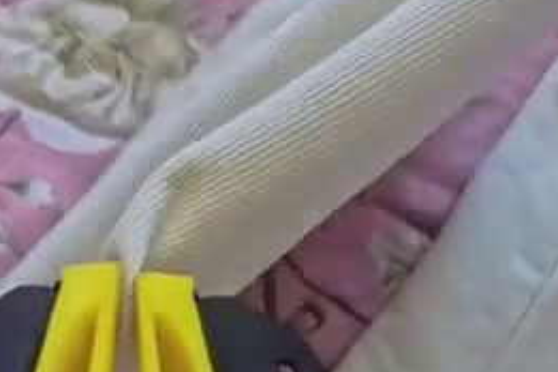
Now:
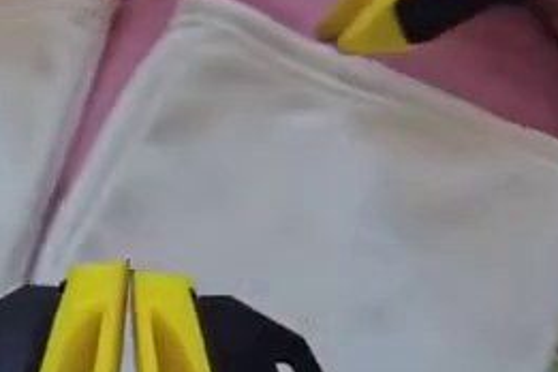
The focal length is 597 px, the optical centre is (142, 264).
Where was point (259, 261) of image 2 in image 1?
[538, 131]
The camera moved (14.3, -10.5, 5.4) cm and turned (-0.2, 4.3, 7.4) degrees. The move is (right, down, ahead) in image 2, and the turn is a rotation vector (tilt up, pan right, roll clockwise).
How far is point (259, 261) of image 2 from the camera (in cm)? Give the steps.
Same point in image 1: (538, 131)
Lens distortion: too large to triangulate
Estimated depth ~ 26.1 cm
